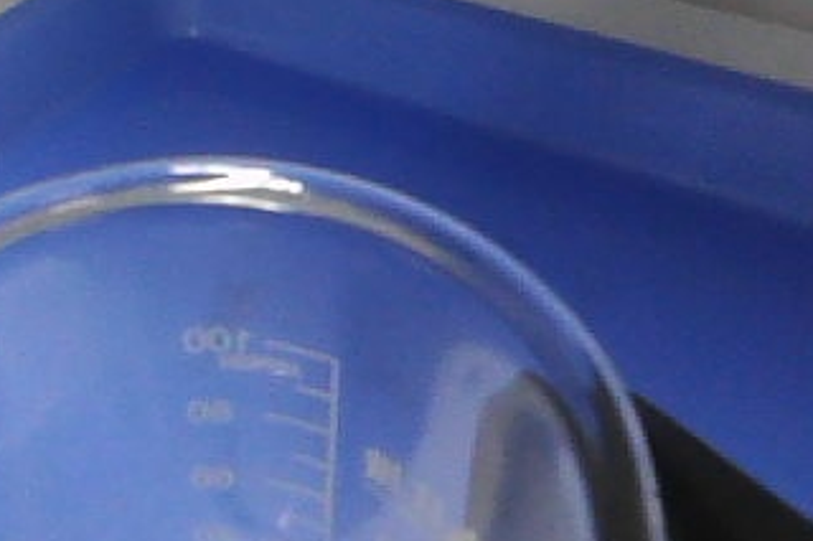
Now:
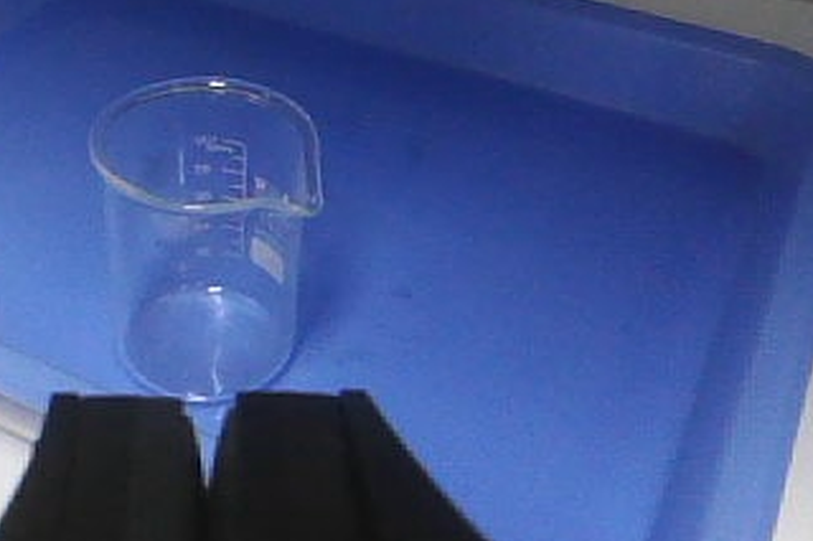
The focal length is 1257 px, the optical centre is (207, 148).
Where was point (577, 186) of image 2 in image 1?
[811, 352]
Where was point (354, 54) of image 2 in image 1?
[500, 153]
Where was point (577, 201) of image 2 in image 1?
out of view
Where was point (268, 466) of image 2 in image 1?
on the gripper
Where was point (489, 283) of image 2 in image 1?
hidden
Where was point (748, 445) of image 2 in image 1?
out of view
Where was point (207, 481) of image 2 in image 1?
on the gripper
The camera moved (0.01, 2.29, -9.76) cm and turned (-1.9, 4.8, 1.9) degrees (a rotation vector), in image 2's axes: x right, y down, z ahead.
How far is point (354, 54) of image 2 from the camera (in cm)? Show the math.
Same point in image 1: (500, 153)
Lens distortion: small
Corrected for the turn = (500, 153) rotated by (1.9, -4.8, -1.9) degrees = (390, 104)
Shift in y = 104 - 54 = 50 px
Pixels from centre = 104 - 148 = -44 px
Depth = (focal length * move down - pixels from centre * move ahead) / shift = (1257 * 2.29 - (-44) * (-9.76)) / 50 = (2878.53 - 429.44) / 50 = 2449.09 / 50 = 49.0 cm
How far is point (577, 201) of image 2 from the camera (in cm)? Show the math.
Same point in image 1: out of view, so can't triangulate
Estimated depth ≈ 42.6 cm
